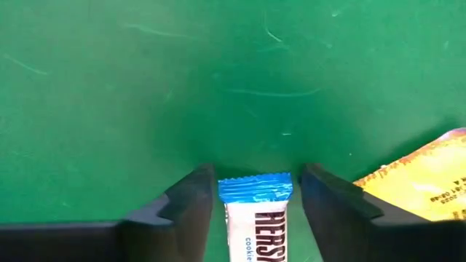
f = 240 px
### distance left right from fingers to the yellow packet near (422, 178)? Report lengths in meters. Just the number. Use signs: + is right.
0.065

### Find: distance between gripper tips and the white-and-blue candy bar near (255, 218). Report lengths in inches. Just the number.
0.8

